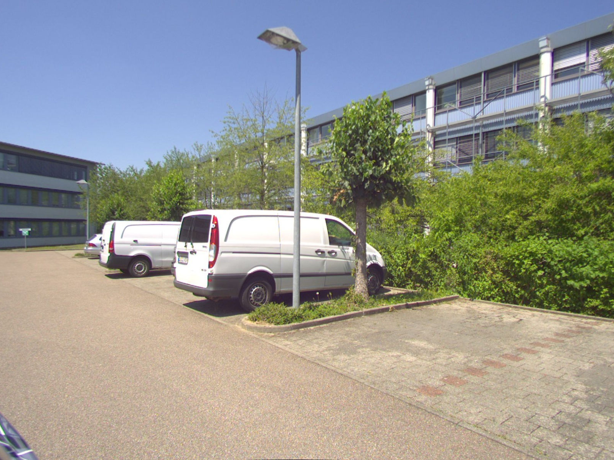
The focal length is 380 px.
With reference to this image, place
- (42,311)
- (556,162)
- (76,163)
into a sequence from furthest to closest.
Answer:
1. (76,163)
2. (556,162)
3. (42,311)

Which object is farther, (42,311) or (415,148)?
(42,311)

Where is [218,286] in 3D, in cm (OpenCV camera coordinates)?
(-150, 94, 650)

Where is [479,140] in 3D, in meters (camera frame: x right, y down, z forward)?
(10.31, -5.20, 23.23)

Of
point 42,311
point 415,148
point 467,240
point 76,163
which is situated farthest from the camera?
point 76,163

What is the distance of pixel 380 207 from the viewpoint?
719 centimetres

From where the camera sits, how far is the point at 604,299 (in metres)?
6.88

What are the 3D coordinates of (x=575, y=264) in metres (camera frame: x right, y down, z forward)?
(4.79, 0.60, 6.96)

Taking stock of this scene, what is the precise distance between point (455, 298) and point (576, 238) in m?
2.54

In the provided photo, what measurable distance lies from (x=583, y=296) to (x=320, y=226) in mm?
4923

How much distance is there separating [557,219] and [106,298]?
978cm

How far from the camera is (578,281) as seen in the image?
270 inches

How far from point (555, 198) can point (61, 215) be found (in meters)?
48.0

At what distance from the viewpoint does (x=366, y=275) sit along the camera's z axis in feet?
23.5

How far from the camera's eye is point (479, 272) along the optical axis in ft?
28.0

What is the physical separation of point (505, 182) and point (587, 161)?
2.08m

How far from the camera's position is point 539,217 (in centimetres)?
761

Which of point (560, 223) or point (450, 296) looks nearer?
point (560, 223)

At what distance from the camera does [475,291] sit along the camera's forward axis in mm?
8376

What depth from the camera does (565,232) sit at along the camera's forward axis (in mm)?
7659

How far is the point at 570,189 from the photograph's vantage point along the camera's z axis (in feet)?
24.0

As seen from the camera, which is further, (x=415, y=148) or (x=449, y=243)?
(x=449, y=243)

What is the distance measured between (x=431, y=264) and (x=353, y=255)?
6.91 ft
